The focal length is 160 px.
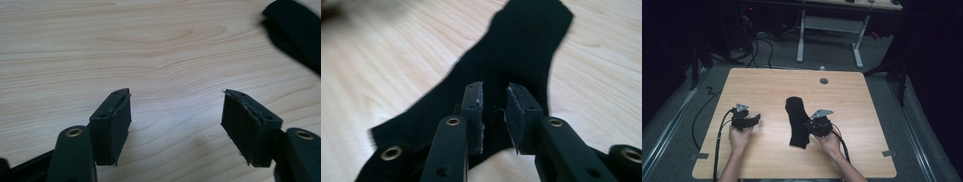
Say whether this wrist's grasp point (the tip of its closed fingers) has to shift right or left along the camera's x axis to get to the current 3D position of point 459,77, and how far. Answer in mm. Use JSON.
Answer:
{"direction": "left", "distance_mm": 31}

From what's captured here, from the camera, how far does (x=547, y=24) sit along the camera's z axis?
0.203m

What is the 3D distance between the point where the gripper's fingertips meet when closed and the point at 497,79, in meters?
0.048

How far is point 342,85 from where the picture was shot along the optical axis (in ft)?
0.580

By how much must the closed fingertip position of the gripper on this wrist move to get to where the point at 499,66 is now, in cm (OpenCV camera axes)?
(1.0, -3.4, 5.5)

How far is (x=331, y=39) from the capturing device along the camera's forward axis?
0.697ft

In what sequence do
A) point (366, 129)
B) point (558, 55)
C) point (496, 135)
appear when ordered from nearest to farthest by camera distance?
1. point (496, 135)
2. point (366, 129)
3. point (558, 55)

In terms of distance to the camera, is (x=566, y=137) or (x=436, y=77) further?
(x=436, y=77)

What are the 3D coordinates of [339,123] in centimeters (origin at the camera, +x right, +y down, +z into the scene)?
(-13.5, 3.0, 15.6)

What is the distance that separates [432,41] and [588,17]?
202mm

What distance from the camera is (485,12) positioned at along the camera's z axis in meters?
0.225

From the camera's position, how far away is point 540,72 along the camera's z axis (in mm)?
169

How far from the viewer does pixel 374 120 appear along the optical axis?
0.156 metres

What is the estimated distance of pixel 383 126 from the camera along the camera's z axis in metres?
0.150

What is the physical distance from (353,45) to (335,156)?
135 mm

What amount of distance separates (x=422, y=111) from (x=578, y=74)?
0.160m

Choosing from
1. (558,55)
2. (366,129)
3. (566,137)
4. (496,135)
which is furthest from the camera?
(558,55)

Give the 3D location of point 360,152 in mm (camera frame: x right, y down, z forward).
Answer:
(-106, 53, 142)

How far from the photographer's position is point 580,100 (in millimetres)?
157

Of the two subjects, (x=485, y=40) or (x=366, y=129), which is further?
(x=485, y=40)

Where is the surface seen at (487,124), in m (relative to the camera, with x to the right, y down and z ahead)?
(0.006, 0.025, 0.127)

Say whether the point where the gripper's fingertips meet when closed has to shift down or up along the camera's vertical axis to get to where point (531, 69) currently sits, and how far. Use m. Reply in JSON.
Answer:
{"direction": "up", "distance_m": 0.031}

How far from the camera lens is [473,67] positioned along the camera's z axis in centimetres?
16.9

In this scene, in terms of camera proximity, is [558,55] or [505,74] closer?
[505,74]

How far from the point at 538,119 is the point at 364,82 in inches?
7.37

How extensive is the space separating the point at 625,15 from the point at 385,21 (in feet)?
1.044

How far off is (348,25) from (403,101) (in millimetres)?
158
